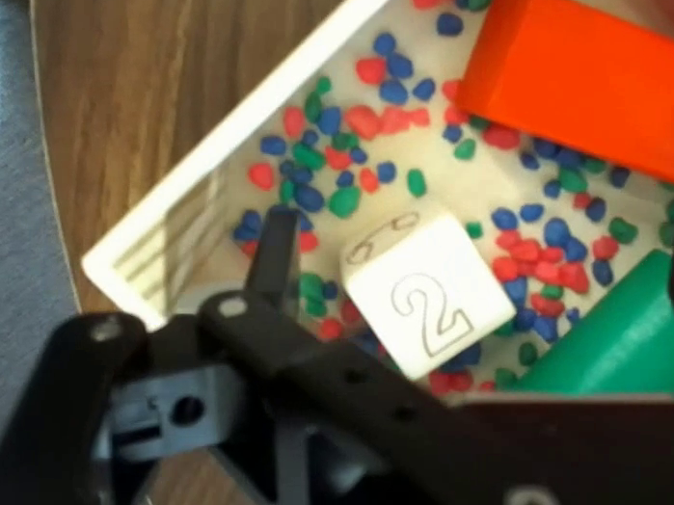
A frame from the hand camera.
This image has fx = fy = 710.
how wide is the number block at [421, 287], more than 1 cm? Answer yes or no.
yes
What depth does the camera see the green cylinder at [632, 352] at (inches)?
6.9 in
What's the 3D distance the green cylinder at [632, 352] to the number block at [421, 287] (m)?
0.056 m
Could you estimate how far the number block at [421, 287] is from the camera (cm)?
16.8 cm
